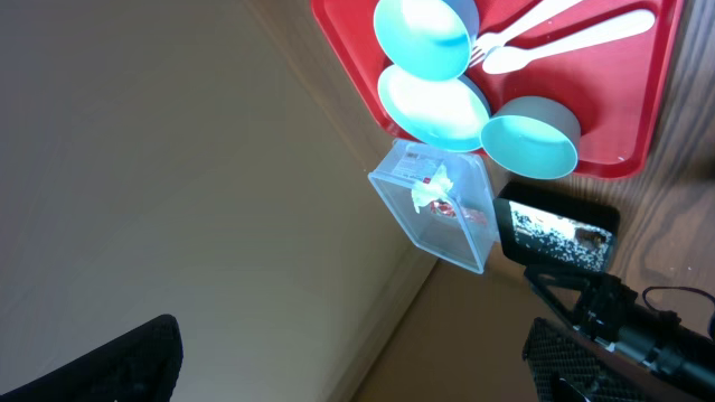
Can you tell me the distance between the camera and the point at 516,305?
38.48 inches

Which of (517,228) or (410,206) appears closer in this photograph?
(517,228)

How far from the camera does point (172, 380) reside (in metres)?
0.092

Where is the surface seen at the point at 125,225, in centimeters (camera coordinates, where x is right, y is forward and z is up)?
(-36.2, 55.9, -3.8)

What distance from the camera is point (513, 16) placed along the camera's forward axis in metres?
0.364

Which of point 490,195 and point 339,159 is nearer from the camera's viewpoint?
point 490,195

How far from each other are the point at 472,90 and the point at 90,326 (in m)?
0.664

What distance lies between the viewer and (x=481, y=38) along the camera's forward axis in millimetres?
404

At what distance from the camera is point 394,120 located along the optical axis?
24.35 inches

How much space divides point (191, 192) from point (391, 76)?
0.386 m

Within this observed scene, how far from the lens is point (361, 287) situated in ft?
3.445

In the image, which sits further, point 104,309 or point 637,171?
point 104,309

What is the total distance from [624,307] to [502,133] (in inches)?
9.43

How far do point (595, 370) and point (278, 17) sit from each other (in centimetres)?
65.0

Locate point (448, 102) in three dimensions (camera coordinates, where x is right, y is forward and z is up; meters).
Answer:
(0.133, 0.532, 0.144)

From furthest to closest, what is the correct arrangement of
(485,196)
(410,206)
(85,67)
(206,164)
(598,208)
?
(410,206) > (485,196) > (206,164) > (598,208) > (85,67)

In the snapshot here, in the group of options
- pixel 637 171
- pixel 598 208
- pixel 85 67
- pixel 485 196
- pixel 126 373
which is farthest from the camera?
pixel 485 196

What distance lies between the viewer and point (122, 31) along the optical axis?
1.616 ft

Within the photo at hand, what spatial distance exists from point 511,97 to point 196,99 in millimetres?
479

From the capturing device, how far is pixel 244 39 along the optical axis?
62.4cm

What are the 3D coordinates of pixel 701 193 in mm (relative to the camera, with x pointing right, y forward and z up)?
(399, 421, 9)

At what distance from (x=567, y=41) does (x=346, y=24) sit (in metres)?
0.292

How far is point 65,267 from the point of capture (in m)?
0.515
